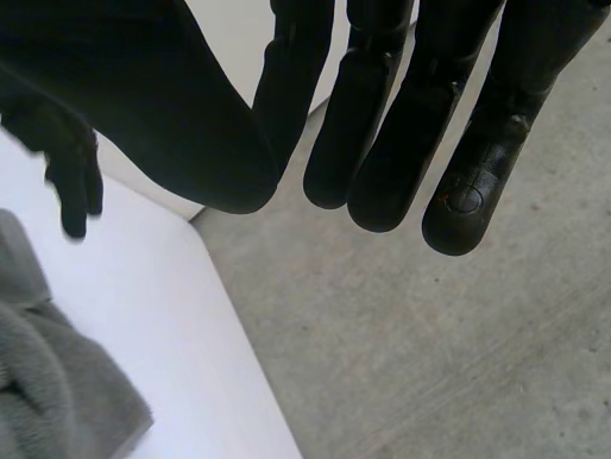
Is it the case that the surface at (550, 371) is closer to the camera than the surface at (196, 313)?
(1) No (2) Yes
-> 2
